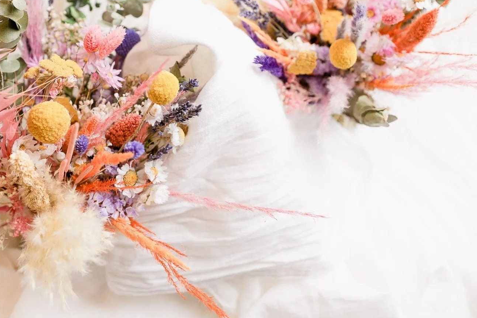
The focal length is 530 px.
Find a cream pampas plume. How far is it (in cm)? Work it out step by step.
Pixel: (63, 243)
Opposite edges: (40, 288), (82, 199)
Size in pixels = sqrt((82 - 40)**2 + (288 - 199)**2) = 98 px
Real size ~ 7.1 cm
Distance from the camera = focal length * real size / size in pixels = 530 * 7.1 / 98 = 38.4 cm
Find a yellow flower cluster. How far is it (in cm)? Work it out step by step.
Pixel: (55, 68)
Opposite edges: (24, 72), (79, 67)
Size in pixels = sqrt((79 - 24)**2 + (72 - 67)**2) = 55 px
Real size ~ 3.9 cm
Distance from the camera = focal length * real size / size in pixels = 530 * 3.9 / 55 = 37.6 cm
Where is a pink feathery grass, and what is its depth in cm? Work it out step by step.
Pixel: (235, 205)
Opposite edges: (170, 195), (324, 217)
Size in pixels = sqrt((324 - 170)**2 + (217 - 195)**2) = 156 px
Real size ~ 12.5 cm
Distance from the camera = focal length * real size / size in pixels = 530 * 12.5 / 156 = 42.5 cm
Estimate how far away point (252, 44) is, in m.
0.503
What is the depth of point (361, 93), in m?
0.514
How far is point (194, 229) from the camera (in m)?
0.482
